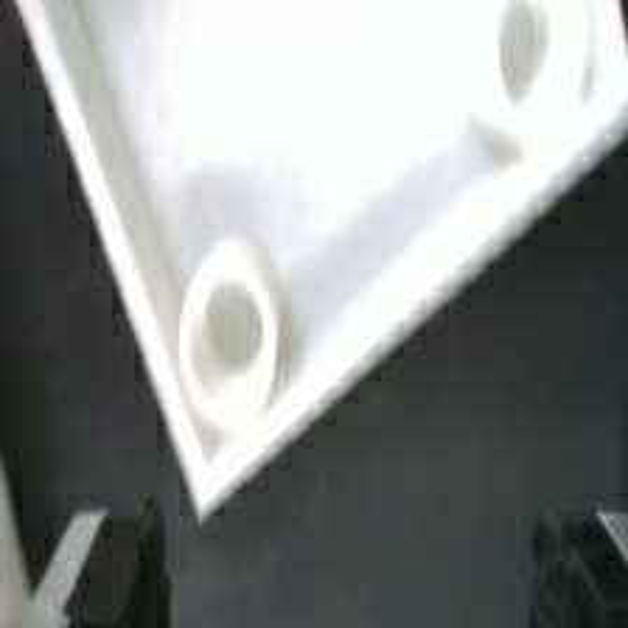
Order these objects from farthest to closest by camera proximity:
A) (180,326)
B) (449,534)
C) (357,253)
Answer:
(449,534) > (357,253) > (180,326)

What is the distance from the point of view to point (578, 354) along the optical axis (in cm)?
18.6

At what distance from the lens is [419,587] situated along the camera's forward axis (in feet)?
0.652

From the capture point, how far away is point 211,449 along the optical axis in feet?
0.515

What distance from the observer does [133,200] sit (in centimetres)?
16.0

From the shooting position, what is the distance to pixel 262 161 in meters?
0.170

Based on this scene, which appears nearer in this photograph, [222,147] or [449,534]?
[222,147]

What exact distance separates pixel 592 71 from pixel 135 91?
0.543ft

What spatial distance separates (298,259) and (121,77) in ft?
0.247

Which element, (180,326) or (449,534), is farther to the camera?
(449,534)

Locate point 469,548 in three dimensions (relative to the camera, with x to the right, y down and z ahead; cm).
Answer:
(6.7, 6.0, 19.7)

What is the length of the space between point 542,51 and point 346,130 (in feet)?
0.234

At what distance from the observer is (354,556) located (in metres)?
0.195

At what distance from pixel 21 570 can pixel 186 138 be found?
0.370ft

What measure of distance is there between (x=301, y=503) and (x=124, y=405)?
77 mm

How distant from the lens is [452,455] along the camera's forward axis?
0.190 metres

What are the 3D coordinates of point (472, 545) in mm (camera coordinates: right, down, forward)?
(68, 59, 197)

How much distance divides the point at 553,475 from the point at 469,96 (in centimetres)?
10.1

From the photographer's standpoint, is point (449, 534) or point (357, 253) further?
point (449, 534)

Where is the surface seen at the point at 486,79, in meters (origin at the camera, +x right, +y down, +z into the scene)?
(0.057, -0.044, 0.151)

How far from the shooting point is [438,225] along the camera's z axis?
17.4 cm

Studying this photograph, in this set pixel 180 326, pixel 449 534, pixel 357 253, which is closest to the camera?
pixel 180 326

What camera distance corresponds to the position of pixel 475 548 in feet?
0.646
